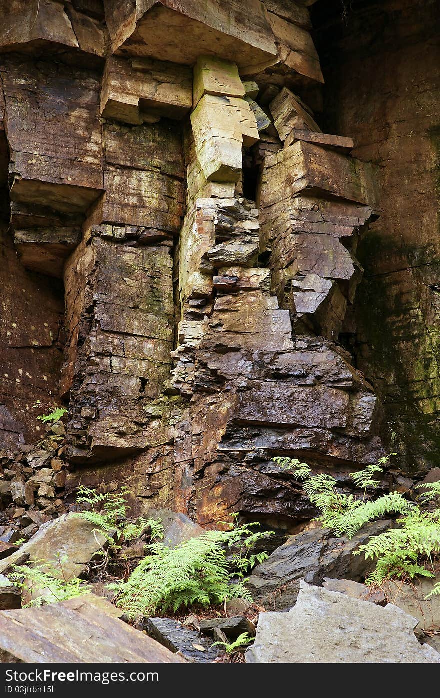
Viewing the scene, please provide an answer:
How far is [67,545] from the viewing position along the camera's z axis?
819 cm

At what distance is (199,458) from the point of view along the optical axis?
9695 millimetres

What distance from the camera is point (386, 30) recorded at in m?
14.6

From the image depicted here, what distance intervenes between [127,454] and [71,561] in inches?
133

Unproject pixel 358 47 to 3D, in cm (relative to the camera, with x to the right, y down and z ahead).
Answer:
(274, -594, 1488)

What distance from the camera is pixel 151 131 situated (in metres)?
13.0

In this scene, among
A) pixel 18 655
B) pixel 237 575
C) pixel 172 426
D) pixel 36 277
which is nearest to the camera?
pixel 18 655

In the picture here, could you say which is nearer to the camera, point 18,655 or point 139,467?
point 18,655

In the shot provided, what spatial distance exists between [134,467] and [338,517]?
161 inches

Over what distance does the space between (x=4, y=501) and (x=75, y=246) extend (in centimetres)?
453

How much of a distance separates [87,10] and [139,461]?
25.0ft

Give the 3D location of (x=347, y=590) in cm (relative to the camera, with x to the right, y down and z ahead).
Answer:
(110, 208, 650)

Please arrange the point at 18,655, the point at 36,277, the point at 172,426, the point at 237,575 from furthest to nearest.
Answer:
1. the point at 36,277
2. the point at 172,426
3. the point at 237,575
4. the point at 18,655

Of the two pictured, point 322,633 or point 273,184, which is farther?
point 273,184

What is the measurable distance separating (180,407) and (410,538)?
508 centimetres

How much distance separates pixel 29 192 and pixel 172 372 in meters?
4.00

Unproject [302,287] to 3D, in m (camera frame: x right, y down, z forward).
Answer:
(1.21, -0.90, 11.05)

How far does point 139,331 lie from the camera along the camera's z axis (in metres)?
12.0

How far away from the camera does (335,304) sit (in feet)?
37.8

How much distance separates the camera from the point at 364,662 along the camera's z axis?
4988 mm

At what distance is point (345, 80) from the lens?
1496cm

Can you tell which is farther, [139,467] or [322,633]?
[139,467]

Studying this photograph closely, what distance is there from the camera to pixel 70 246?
42.8ft
